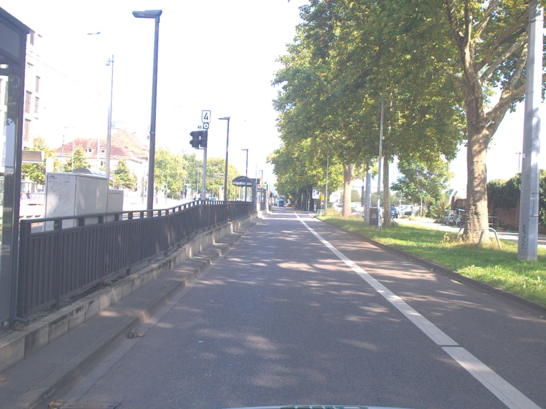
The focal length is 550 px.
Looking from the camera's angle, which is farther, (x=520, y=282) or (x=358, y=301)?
(x=520, y=282)

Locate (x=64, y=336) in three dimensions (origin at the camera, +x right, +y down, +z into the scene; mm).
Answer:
(-2078, 1261, 5597)

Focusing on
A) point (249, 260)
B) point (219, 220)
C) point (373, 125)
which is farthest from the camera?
point (373, 125)

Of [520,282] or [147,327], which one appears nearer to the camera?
[147,327]

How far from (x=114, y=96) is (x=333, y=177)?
71.7 m

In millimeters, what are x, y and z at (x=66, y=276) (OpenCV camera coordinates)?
(-2234, 740, 6063)

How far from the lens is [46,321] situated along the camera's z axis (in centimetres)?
539

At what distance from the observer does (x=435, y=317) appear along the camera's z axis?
742 centimetres

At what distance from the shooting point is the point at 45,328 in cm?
521

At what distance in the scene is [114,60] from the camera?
771 cm

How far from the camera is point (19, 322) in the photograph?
16.3ft

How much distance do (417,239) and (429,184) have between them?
57.8 m

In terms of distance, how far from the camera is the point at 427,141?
37331mm

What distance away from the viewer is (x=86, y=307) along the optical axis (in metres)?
6.33

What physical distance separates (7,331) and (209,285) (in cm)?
548

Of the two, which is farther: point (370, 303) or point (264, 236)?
point (264, 236)

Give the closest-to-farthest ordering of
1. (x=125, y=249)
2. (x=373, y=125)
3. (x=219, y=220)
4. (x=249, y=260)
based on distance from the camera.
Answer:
(x=125, y=249)
(x=249, y=260)
(x=219, y=220)
(x=373, y=125)

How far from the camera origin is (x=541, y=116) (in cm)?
1507

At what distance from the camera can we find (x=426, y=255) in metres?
14.8

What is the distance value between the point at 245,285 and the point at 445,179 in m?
69.3

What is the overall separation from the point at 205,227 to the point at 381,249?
608 cm

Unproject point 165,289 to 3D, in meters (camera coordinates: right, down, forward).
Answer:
(-1.70, 1.29, 8.81)

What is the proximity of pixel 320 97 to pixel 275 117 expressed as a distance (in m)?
20.5
